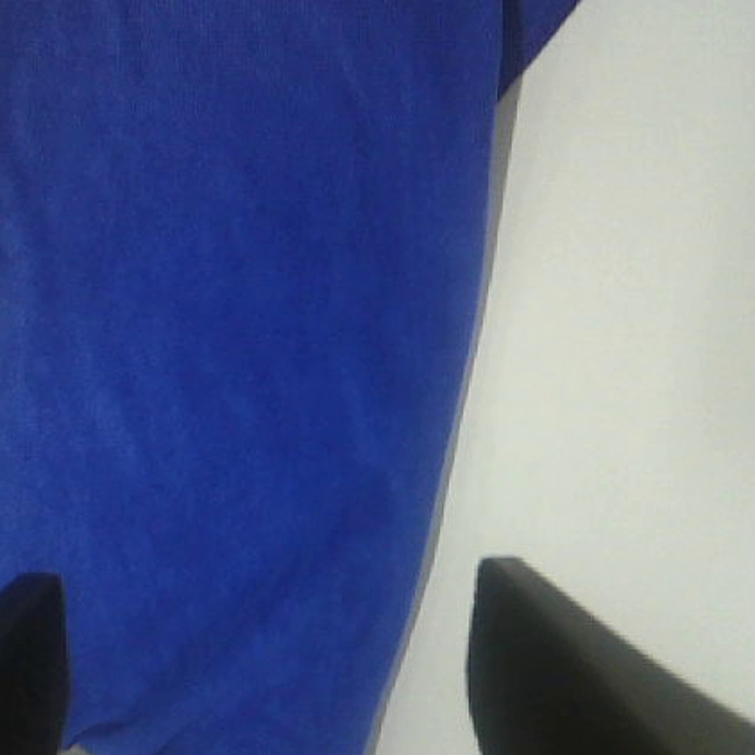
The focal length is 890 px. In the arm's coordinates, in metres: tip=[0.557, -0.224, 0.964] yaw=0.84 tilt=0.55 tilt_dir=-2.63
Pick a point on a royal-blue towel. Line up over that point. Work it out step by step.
Royal-blue towel: pixel (181, 258)
Going straight down, the gripper lands at: (562, 383)
Offset right in the picture ≈ -0.157 m
Offset up in the picture ≈ 0.038 m
Picture right, in the arm's axes = (cos(yaw), sin(yaw)) = (cos(0.84), sin(0.84)) = (0.667, 0.745)
Picture up, in the arm's axes = (-sin(yaw), cos(yaw)) = (-0.745, 0.667)
Move = offset right × picture right + offset up × picture up = -0.157 × (0.667, 0.745) + 0.038 × (-0.745, 0.667) = (-0.133, -0.092) m
Goal = tip + move = (0.557, -0.224) + (-0.133, -0.092) = (0.424, -0.316) m
Length of the move = √((-0.133)² + (-0.092)²) = 0.162 m
Already lined up (within 0.02 m)? 0.162 ≥ 0.02, so no
